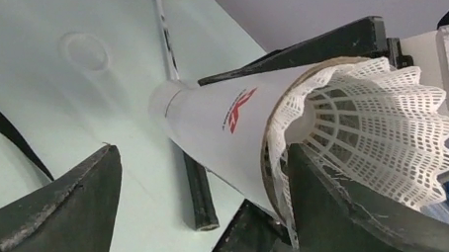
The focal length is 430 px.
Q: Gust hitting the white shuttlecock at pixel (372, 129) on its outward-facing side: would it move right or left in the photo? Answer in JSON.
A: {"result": "left"}
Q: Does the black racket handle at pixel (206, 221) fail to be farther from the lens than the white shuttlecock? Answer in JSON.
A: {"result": "no"}
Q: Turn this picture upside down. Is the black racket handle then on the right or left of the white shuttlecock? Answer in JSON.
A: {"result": "right"}
